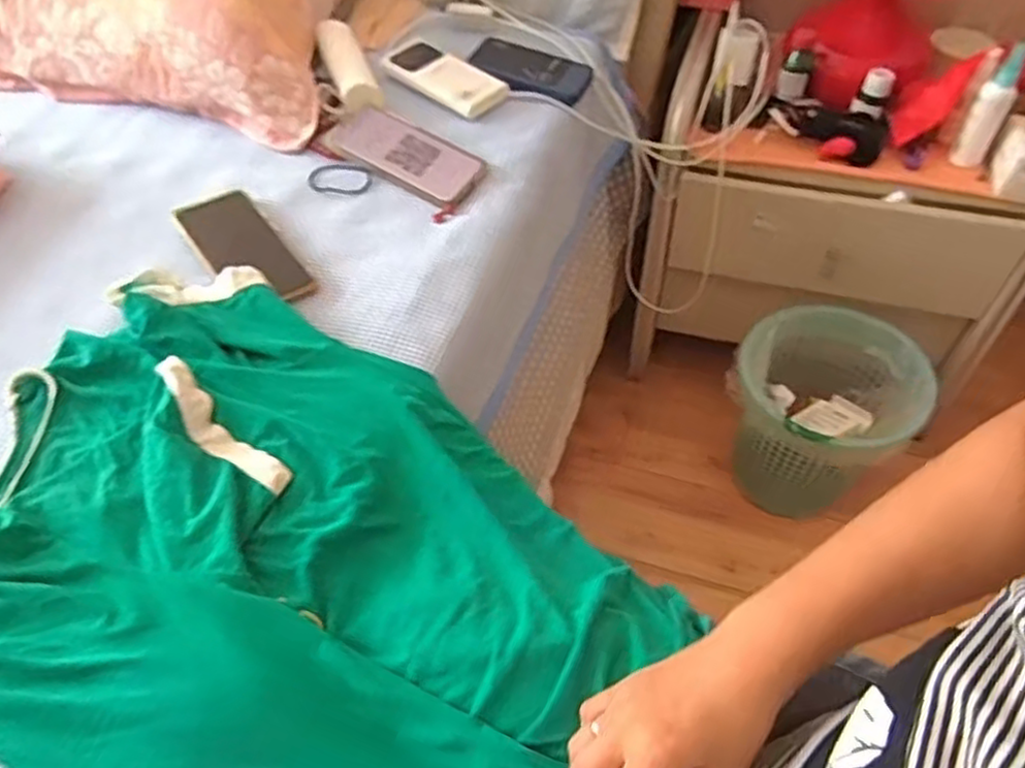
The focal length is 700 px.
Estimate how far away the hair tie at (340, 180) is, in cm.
73.6
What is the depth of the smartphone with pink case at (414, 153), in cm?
74.6
